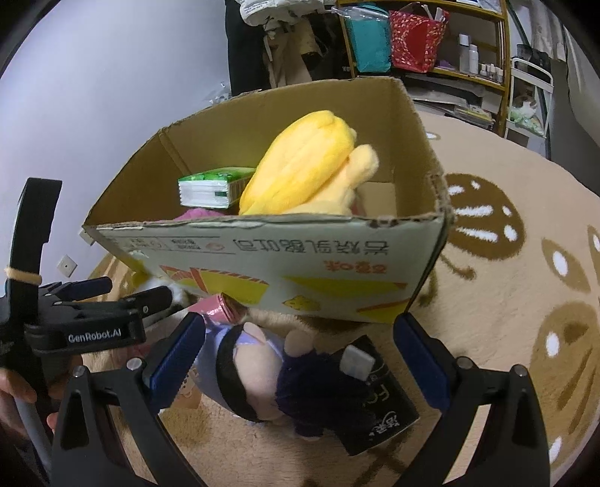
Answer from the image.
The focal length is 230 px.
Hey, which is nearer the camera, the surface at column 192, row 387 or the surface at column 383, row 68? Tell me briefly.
The surface at column 192, row 387, it seems.

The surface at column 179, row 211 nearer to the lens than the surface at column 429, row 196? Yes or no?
No.

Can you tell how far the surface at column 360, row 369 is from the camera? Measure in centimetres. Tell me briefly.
About 7.6 centimeters.

